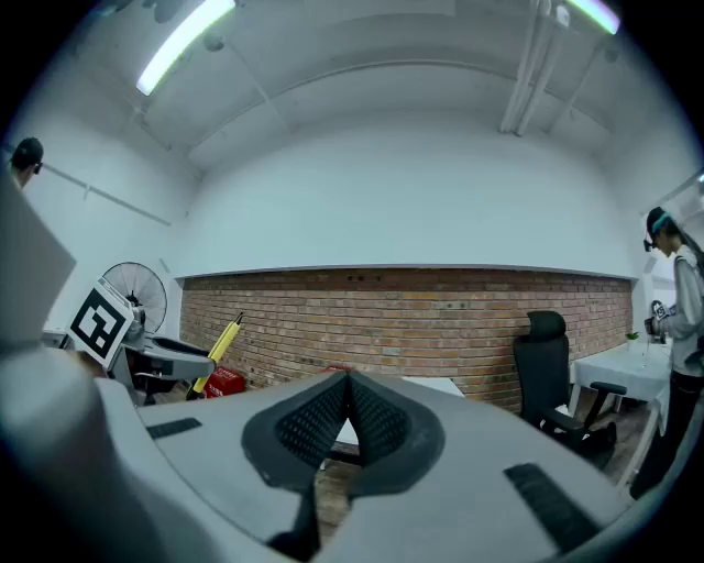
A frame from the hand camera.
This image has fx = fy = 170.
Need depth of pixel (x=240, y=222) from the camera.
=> 1.086 m
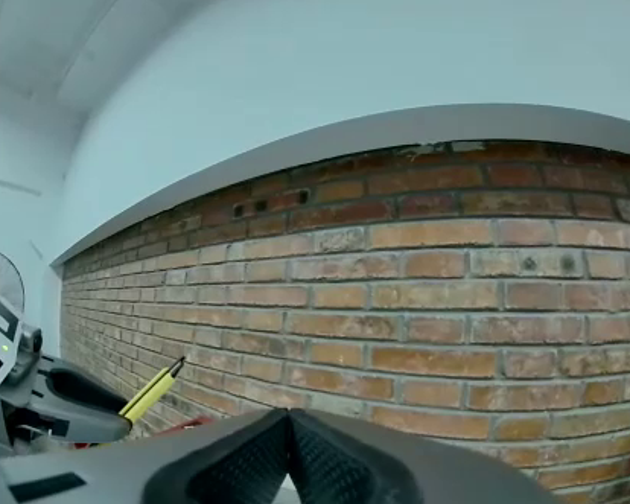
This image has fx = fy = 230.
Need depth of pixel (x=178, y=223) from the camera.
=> 0.697 m
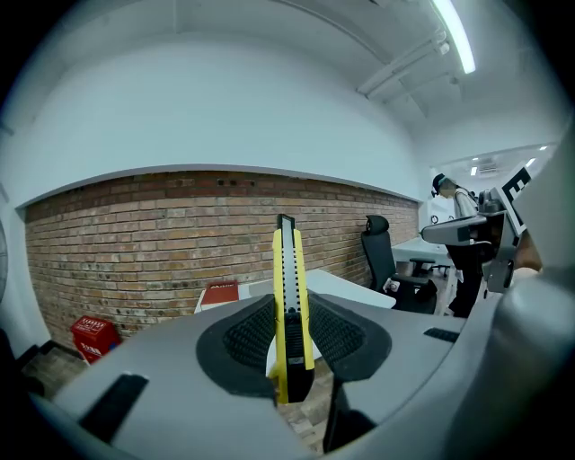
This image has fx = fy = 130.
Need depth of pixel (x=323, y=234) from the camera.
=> 1.009 m
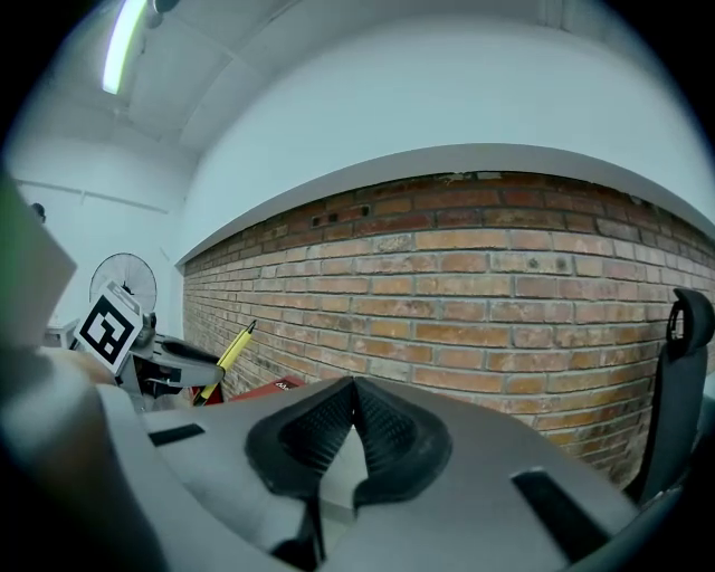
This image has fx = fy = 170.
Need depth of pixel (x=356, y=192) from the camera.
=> 0.497 m
